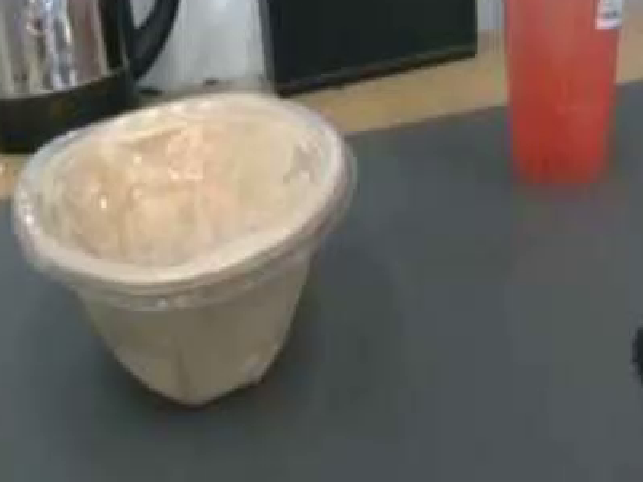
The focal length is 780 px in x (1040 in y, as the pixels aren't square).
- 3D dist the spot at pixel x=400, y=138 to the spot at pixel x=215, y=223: 22.4 centimeters
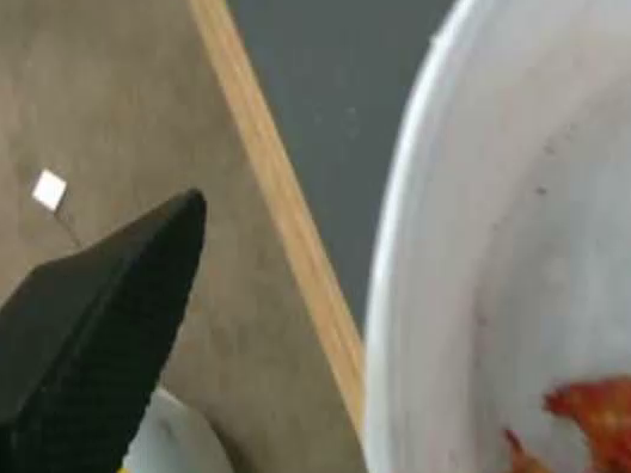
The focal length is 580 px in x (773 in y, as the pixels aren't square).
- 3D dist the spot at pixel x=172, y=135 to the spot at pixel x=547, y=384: 105.4 centimeters
